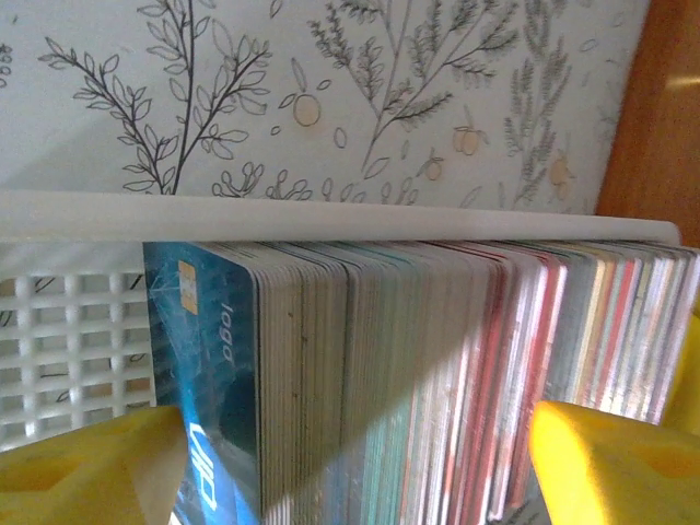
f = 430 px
<question>Report the distance the white tray @ x=66, y=329 lies ahead of the fingertips along the gripper's heading.</question>
<answer>about 1.9 cm</answer>
<question>Relative to my fingertips, how far to the side is the white tray @ x=66, y=329?</question>
<answer>7.2 cm to the left</answer>
